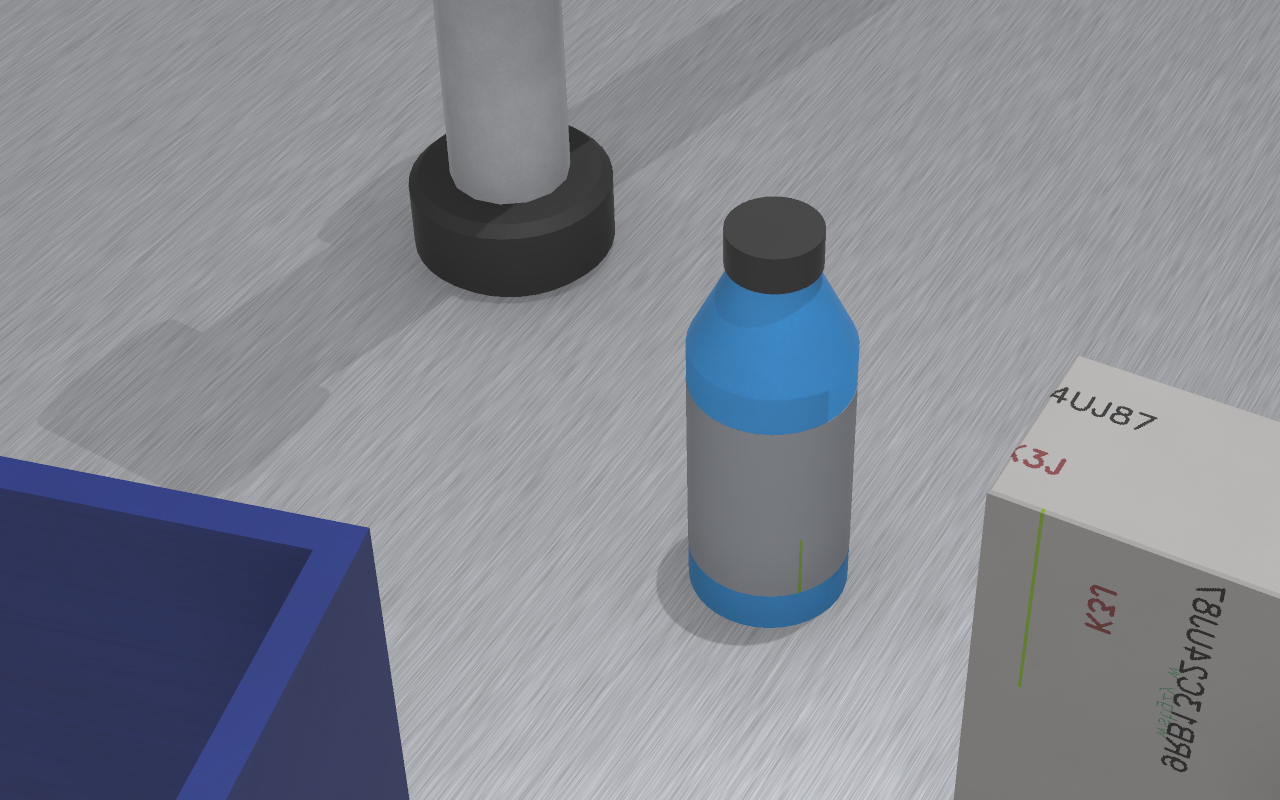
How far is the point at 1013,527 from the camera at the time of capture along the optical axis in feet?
1.878

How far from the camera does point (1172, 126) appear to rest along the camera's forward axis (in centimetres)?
94.2

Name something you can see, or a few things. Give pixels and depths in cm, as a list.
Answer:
- bottle (771,423): 68.0 cm

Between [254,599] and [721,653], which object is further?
[721,653]

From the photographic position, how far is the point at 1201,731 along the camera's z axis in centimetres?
58.2

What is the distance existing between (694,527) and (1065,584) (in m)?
0.181

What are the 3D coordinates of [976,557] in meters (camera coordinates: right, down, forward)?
(0.112, 0.053, 0.762)

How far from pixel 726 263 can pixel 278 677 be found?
264mm

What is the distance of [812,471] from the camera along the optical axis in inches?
27.43

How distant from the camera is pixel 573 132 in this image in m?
0.889

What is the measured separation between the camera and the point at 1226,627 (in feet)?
1.822

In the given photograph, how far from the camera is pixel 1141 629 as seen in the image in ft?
1.873

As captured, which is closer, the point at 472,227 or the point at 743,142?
the point at 472,227

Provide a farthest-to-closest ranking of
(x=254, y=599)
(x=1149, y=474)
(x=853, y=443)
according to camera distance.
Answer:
(x=853, y=443) > (x=1149, y=474) > (x=254, y=599)

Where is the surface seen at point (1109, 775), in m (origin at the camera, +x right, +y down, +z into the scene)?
(0.126, 0.101, 0.611)

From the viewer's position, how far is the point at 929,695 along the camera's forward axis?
2.354ft

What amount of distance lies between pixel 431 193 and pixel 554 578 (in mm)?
179

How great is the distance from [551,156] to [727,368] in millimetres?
202
